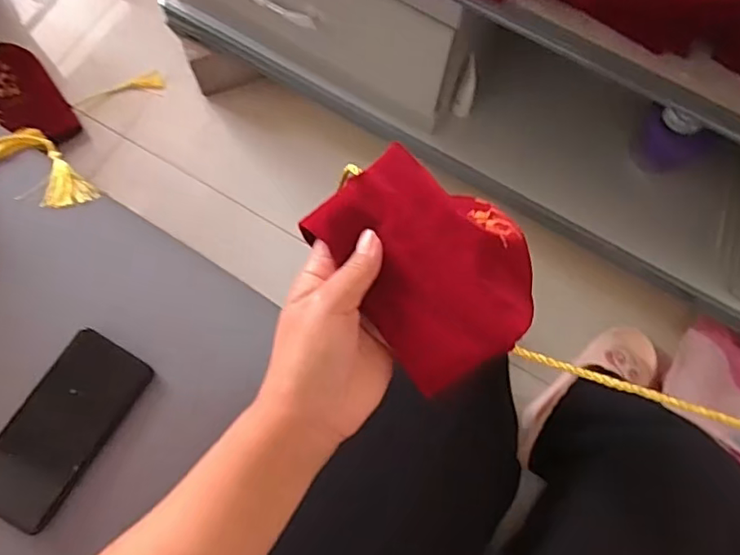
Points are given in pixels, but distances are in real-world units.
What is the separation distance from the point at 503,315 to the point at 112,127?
3.098 feet

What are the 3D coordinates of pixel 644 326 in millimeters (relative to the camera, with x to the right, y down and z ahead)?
(452, 80, 932)

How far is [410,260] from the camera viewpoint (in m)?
0.338

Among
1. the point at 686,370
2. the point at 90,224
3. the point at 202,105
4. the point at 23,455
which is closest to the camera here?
the point at 23,455

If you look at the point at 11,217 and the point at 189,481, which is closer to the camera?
the point at 189,481

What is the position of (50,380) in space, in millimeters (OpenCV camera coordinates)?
(-273, 88, 489)

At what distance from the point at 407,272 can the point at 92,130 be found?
35.50 inches

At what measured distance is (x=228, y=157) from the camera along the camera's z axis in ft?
3.582

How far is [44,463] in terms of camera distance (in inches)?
18.71

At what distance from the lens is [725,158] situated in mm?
815

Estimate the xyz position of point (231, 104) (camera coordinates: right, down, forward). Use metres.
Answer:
(-0.262, -0.328, 1.079)

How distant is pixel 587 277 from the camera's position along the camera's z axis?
94.0cm

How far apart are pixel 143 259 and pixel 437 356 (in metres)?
0.316

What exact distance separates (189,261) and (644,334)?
0.748 metres

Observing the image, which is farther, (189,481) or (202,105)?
(202,105)

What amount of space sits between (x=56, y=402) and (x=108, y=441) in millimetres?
55

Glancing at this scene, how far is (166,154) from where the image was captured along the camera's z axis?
107.2 centimetres

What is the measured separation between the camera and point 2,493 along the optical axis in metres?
0.467

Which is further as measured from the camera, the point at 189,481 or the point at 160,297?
the point at 160,297

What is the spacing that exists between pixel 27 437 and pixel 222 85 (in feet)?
2.417

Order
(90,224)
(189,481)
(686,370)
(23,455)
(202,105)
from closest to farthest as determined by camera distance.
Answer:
(189,481) < (23,455) < (90,224) < (686,370) < (202,105)

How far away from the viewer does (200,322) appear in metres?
0.523

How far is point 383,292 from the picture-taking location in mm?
331
